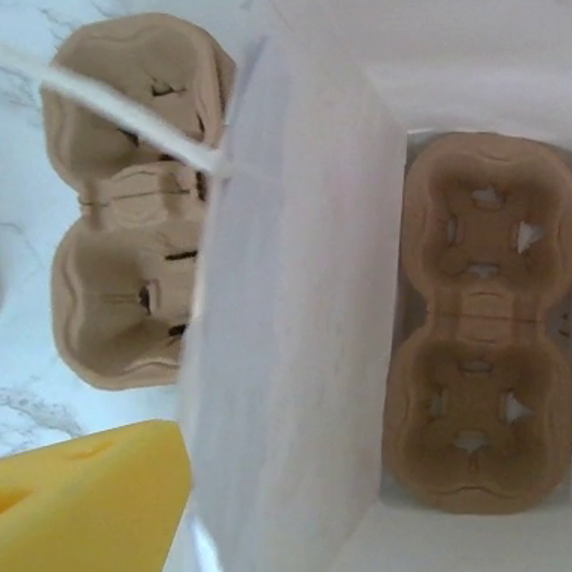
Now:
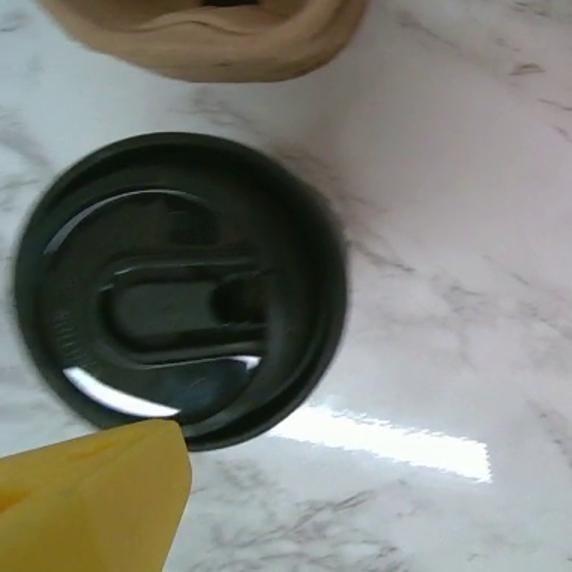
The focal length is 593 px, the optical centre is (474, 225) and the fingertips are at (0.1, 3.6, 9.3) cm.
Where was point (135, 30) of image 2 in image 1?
[122, 373]
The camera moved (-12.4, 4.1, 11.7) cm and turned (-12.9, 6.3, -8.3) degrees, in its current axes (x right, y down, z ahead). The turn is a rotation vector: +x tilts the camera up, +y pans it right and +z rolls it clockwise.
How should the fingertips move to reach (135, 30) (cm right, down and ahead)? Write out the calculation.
Same point in image 1: (122, 373)
Lens distortion: small
Corrected for the turn = (122, 373) rotated by (12.9, -6.3, 8.3) degrees = (27, 183)
Disparity in y = 183 - 30 = 153 px
Pixels from centre = 183 - 225 = -42 px
Depth = (focal length * move down - pixels from centre * move ahead) / disparity = (593 * 4.1 - (-42) * 11.7) / 153 = (2431.3 - (-491.4)) / 153 = 2922.7 / 153 = 19.1 cm
Right of the camera = (x - centre x) * depth / focal length = (135 - 474) * 19.1 / 593 = -10.9 cm
Down from the camera = (y - centre y) * depth / focal length = (30 - 225) * 19.1 / 593 = -6.3 cm
Offset = (right, down, depth) - fingertips = (-10.9, -6.3, 19.1) - (0.1, 3.6, 9.3) = (-11.0, -9.9, 9.8) cm
Would closing now pinch that exact spot? no
